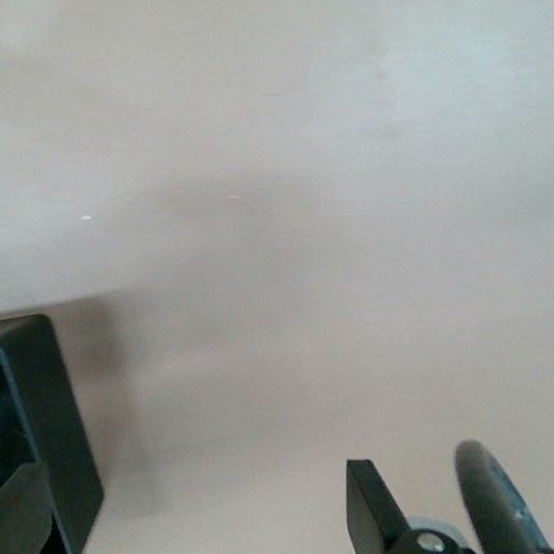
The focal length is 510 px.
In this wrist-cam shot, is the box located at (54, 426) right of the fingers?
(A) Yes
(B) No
(B)
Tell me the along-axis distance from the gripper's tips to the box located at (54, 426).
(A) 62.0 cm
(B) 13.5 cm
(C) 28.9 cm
(C)
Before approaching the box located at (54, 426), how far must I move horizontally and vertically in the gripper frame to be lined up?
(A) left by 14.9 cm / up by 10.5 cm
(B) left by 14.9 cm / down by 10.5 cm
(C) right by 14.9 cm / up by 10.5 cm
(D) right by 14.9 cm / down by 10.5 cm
(B)
